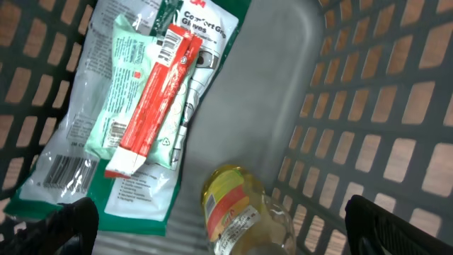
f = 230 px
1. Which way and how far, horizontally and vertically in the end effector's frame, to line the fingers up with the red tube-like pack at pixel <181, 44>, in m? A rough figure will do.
The gripper should go 0.04 m left and 0.05 m up.
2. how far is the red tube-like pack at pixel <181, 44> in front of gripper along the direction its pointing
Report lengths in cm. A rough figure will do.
Roughly 15 cm ahead of the tips.
